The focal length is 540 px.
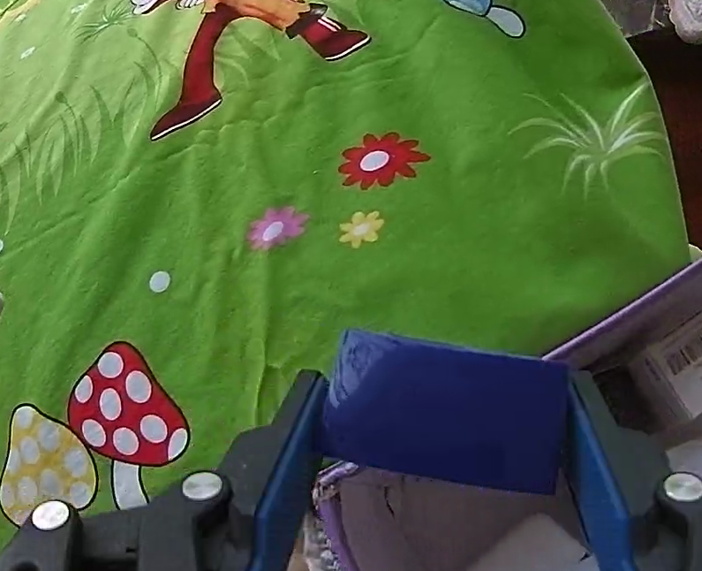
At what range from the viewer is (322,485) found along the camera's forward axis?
0.562 ft

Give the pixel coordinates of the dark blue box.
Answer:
(442, 411)

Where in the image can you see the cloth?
(261, 133)

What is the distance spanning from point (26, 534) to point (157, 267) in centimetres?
16.7

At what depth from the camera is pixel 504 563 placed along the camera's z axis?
226 mm

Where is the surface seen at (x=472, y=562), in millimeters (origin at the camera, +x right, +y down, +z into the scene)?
(56, 142, 246)

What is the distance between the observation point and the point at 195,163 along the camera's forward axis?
24.4cm

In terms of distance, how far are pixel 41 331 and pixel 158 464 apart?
0.091m

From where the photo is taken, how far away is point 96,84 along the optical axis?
0.288m

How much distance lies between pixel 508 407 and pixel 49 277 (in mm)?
228

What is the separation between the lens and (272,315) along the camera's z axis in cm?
20.7

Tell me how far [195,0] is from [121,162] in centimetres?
12.4

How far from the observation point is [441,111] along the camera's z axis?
22.5 cm

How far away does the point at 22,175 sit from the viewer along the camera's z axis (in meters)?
0.273

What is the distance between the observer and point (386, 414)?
0.104 metres

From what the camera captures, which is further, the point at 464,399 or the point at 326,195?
the point at 326,195

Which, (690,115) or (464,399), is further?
(690,115)

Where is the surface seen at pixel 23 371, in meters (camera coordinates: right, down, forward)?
(-0.158, 0.043, 0.223)

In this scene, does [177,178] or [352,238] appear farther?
[177,178]
